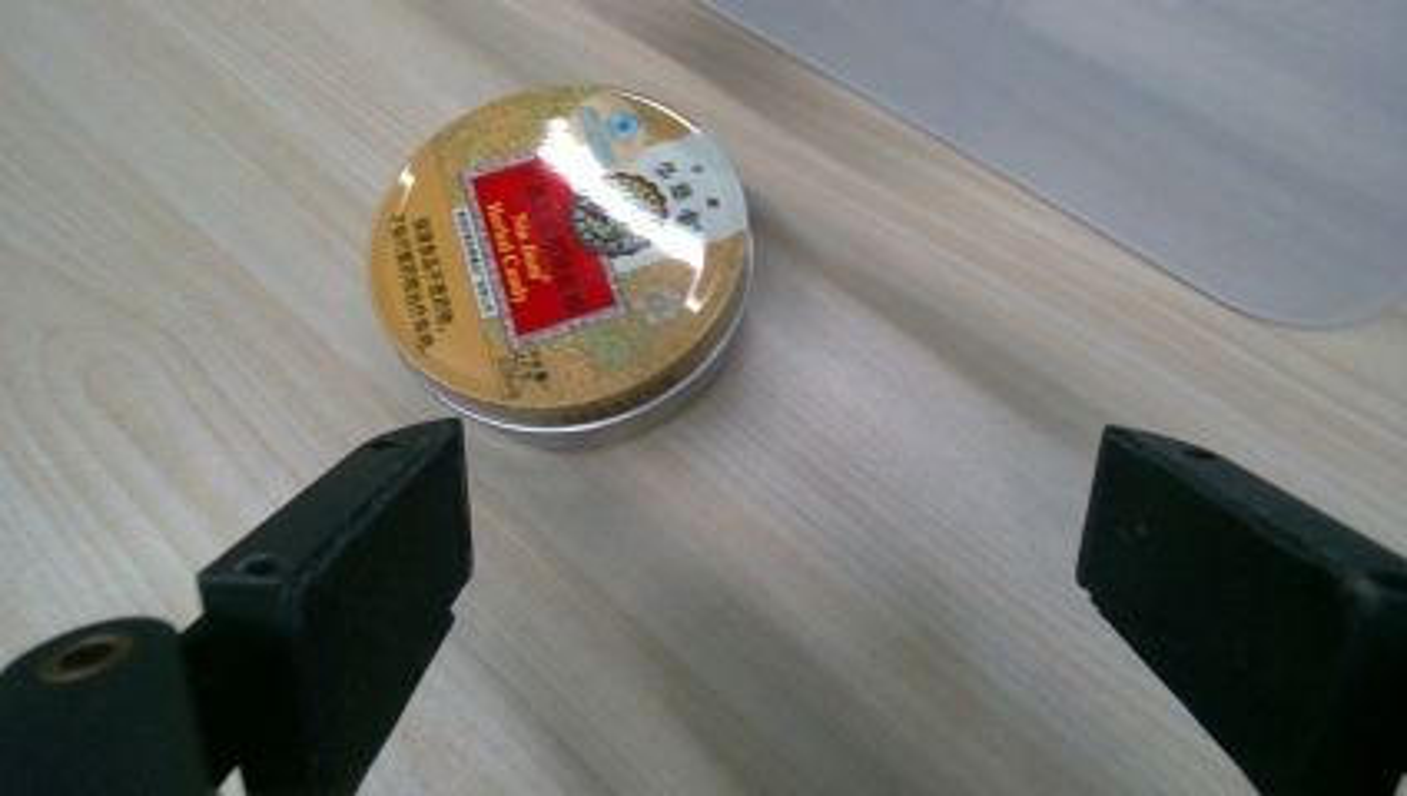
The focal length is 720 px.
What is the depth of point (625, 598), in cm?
12.9
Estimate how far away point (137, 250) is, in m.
0.161
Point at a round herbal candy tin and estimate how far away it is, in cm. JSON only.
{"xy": [559, 260], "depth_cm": 12.9}
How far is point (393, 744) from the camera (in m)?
0.121
